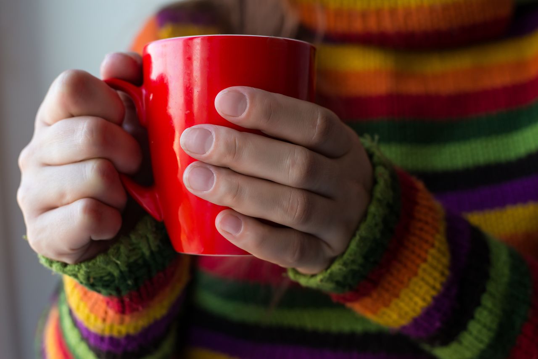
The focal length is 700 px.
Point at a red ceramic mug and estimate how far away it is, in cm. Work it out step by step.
Pixel: (193, 104)
Edges: (157, 219), (240, 35)
Span in pixels = √((240 - 157)² + (219 - 35)²) = 202 px
Physical span ≈ 9.3 cm
Distance = focal length × physical span / span in pixels = 700 × 9.3 / 202 = 32.2 cm
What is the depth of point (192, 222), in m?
0.33
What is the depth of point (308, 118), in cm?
31.9
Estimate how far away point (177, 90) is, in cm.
31.9
